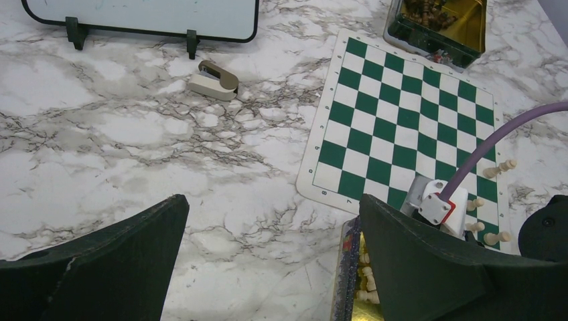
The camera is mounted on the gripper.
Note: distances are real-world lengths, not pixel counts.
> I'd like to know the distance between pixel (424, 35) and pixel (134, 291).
Around 0.570 m.
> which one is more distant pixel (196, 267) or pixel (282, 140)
Pixel (282, 140) is the farther one.
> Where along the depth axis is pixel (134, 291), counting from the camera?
0.096 m from the camera.
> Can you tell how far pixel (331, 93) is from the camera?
Roughly 0.462 m.
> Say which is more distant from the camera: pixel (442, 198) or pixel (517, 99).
Pixel (517, 99) sits farther back.
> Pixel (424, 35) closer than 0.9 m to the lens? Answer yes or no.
Yes
